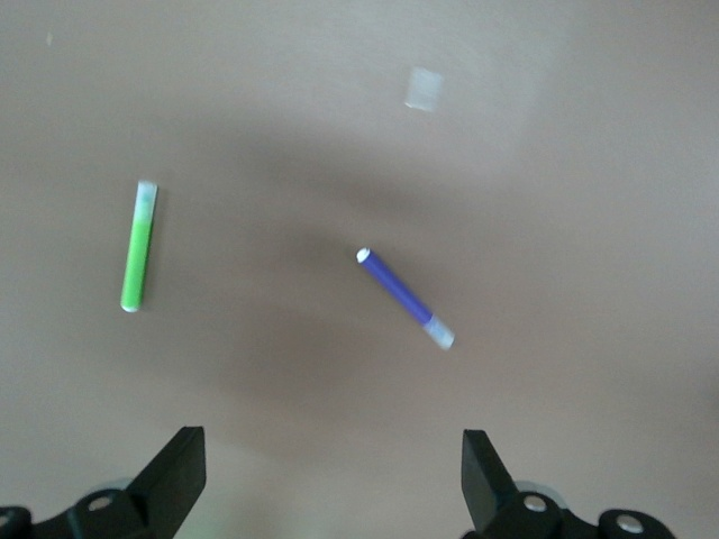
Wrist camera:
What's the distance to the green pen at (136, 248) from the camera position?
40.8 centimetres

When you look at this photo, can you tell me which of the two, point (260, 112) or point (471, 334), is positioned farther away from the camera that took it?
point (471, 334)

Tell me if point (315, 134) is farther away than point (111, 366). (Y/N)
N

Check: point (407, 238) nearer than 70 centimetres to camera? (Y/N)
Y

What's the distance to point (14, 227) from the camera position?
40.6 centimetres

